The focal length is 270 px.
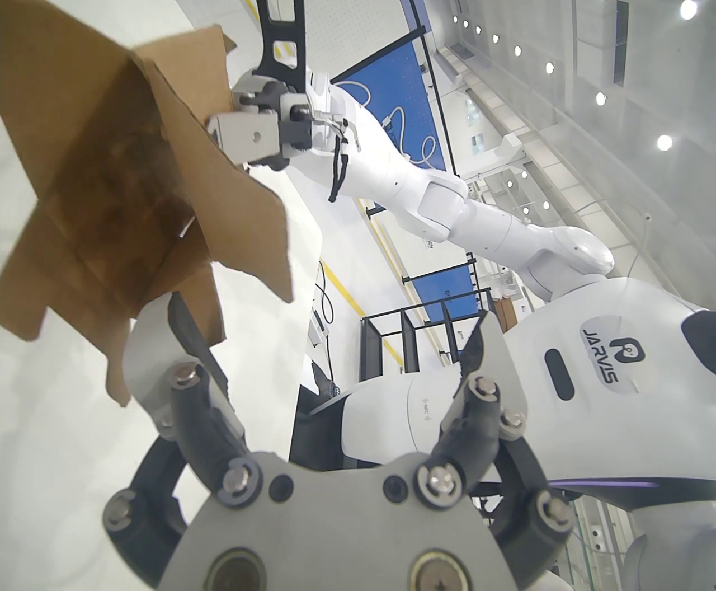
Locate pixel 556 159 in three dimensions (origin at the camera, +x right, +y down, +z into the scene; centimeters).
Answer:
(364.4, -239.4, 433.1)

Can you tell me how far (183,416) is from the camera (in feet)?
0.23

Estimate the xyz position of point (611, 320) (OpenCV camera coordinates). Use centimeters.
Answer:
(34.0, 2.6, 31.9)

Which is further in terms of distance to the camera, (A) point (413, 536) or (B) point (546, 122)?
(B) point (546, 122)

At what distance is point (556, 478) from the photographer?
33.1cm

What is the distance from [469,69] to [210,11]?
5.72 meters

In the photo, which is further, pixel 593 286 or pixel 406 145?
pixel 406 145

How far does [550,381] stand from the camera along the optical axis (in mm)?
343

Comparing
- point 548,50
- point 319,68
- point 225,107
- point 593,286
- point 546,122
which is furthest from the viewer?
point 546,122

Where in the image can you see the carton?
(107, 173)

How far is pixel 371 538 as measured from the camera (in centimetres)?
4.9

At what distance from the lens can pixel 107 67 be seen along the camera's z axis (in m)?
0.07

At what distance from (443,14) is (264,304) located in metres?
7.49

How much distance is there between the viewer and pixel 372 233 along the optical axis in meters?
3.40

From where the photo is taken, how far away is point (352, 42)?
218.0cm

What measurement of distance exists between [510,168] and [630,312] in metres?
5.96

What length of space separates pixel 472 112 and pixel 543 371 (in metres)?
6.30

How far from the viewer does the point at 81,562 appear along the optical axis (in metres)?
0.17
